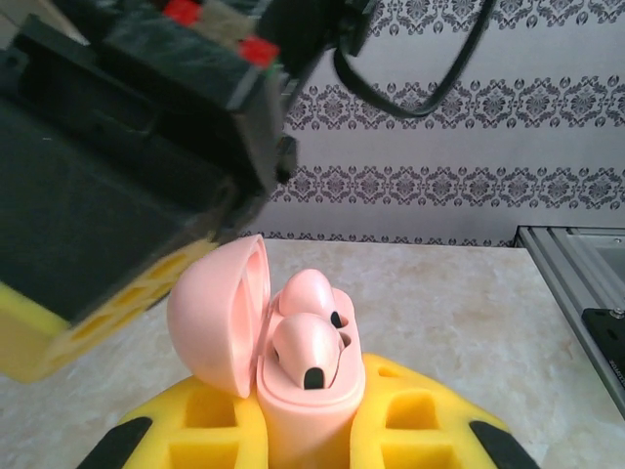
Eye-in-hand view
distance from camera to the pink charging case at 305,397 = 6.4 centimetres
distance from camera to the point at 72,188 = 7.8 centimetres
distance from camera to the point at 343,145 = 63.5 centimetres
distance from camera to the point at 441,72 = 55.1 centimetres
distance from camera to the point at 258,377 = 6.9 centimetres
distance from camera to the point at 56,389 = 42.2 centimetres
